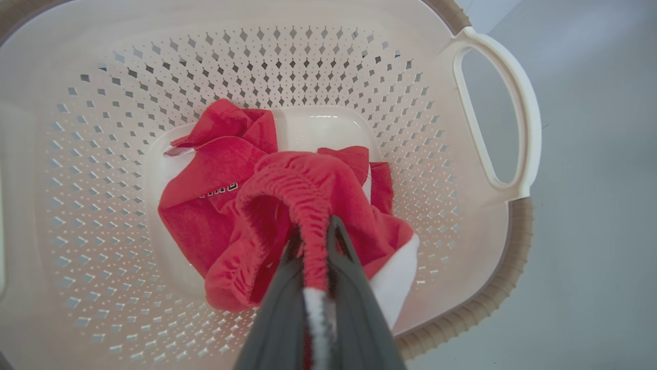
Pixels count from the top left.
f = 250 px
Query: i need the depth for pixel [416, 327]
Report lengths in centimetres. Return JSON.
Result: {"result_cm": 11.2}
Query: Is pixel [431, 126] more in the foreground than pixel [553, 214]? Return JSON.
Result: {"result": true}
Query: In this picture, how far from the camera is pixel [124, 31]? Report lengths in centimetres. Return JSON.
Result: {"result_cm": 16.8}
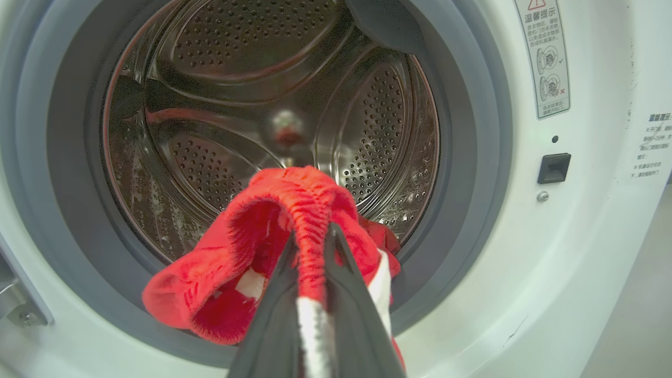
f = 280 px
Query: i need the depth for pixel [76, 293]
Report lengths in centimetres. Return JSON.
Result: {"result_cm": 18.4}
Query: Is pixel [485, 349] more in the foreground than pixel [340, 62]? Return JSON.
Result: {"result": true}
Query: In this picture, how far from the camera is pixel [192, 171]? Report lengths in centimetres. Return JSON.
Result: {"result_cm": 53.8}
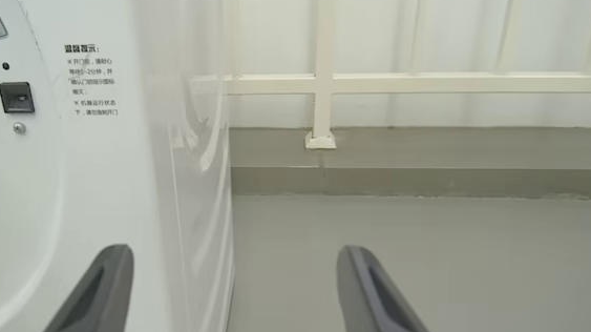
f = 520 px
Query: i need the depth for pixel [552, 241]
Report lengths in centimetres. Return JSON.
Result: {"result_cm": 107.1}
Query: Is pixel [280, 209] more in the foreground than pixel [249, 251]? Return JSON.
Result: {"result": false}
Query: In this picture, how far from the camera is pixel [97, 223]? Report lengths in centimetres. Return JSON.
Result: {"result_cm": 35.6}
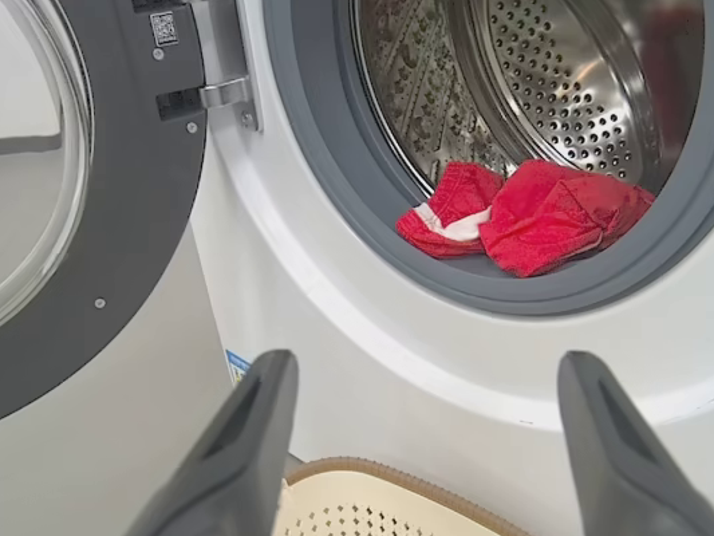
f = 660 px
Query: i need the depth for pixel [521, 75]
Report lengths in centimetres. Return JSON.
Result: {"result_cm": 77.3}
Query: Is pixel [525, 121] more in the foreground than pixel [374, 247]? Return JSON.
Result: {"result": false}
Query: In this picture, how far from the camera is pixel [441, 39]? Report lengths in centimetres. Return JSON.
Result: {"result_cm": 76.2}
